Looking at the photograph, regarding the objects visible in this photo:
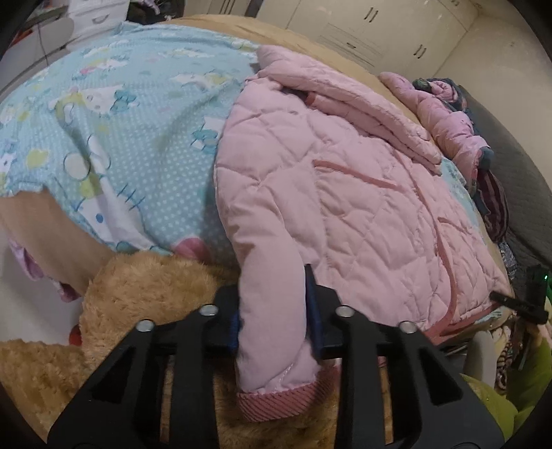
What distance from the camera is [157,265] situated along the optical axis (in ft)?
0.382

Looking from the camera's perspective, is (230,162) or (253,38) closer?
(230,162)

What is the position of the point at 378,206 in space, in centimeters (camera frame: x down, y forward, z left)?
(-1.5, 19.6, -10.3)

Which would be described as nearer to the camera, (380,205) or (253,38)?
(380,205)

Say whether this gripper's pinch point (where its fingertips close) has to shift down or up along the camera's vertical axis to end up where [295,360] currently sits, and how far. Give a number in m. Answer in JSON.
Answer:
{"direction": "down", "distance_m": 0.022}

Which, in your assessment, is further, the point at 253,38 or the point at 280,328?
the point at 253,38

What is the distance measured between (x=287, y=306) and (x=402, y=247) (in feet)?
0.516

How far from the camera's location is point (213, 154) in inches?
7.57

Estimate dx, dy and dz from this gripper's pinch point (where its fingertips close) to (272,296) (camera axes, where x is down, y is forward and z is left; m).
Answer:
(-0.003, -0.045, 0.001)

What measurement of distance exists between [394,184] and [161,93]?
1.049ft

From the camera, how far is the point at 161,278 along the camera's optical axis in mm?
109

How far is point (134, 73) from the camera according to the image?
21.8 centimetres

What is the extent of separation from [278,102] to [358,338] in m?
0.257

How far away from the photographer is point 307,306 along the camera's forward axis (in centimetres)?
8.8

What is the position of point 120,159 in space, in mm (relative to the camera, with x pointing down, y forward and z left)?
(-53, 144, 135)

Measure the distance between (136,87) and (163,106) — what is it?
0.244 ft

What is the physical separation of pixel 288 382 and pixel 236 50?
0.619 meters

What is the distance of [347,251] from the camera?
15.9cm

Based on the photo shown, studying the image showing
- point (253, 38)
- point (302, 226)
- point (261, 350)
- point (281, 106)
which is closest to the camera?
point (261, 350)

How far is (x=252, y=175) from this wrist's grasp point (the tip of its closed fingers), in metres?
0.068

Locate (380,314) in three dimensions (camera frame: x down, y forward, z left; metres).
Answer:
(0.073, 0.141, -0.081)

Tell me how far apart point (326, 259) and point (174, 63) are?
403mm

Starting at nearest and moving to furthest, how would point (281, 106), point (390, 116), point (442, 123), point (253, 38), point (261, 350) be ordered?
point (261, 350) → point (281, 106) → point (390, 116) → point (253, 38) → point (442, 123)

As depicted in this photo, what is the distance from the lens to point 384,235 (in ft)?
0.593

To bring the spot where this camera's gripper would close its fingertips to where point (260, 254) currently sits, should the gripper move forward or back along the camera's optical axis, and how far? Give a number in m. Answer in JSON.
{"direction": "back", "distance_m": 0.030}

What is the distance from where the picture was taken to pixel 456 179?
0.659m

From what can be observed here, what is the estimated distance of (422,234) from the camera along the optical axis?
0.218 metres
